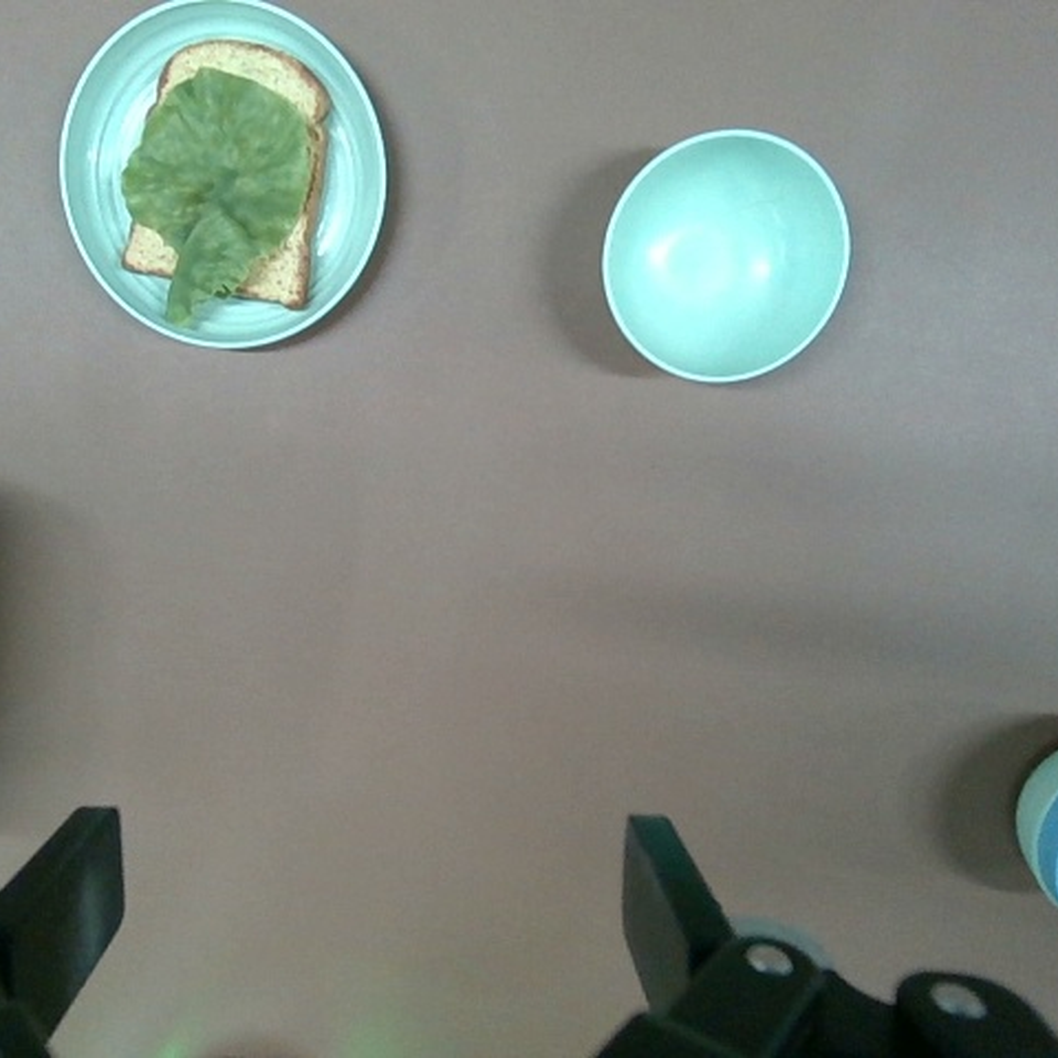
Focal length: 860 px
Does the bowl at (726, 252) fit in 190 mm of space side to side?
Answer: yes
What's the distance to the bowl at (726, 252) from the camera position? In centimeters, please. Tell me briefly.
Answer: The bowl at (726, 252) sits 51.3 cm from the camera.
